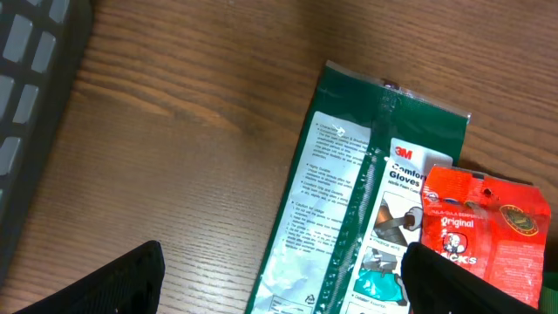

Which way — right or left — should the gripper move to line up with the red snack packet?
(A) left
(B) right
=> B
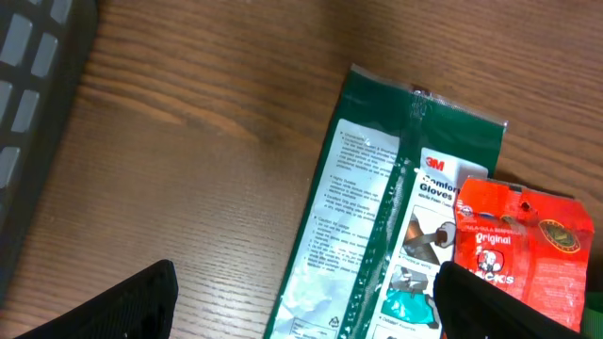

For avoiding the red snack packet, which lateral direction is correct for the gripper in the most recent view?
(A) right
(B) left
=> B
